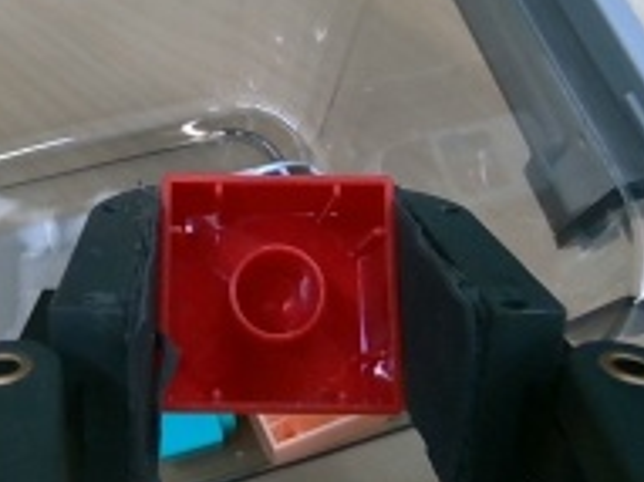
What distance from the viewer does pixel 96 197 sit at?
256 millimetres

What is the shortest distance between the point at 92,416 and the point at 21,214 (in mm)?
200

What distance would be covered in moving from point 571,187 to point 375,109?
0.294 feet

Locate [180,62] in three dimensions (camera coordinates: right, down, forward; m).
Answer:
(-0.051, -0.064, 0.254)

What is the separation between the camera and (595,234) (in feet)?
0.47

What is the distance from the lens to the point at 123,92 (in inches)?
10.22

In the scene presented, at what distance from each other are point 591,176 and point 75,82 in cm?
17.6

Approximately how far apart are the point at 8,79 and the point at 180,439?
0.433ft

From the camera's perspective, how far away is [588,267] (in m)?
0.14

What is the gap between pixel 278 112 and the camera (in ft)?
0.91

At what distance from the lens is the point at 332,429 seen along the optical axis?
20.8 centimetres

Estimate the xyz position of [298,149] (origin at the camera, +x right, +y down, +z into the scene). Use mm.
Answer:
(-10, -34, 273)

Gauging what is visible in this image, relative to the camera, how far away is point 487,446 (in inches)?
3.04

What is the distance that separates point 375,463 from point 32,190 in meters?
0.20

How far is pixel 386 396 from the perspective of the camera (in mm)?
97

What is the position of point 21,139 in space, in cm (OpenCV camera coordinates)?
(-11.3, -3.8, 26.0)

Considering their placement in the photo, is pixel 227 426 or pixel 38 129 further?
pixel 38 129

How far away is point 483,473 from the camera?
78mm

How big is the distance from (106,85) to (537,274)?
0.17 metres
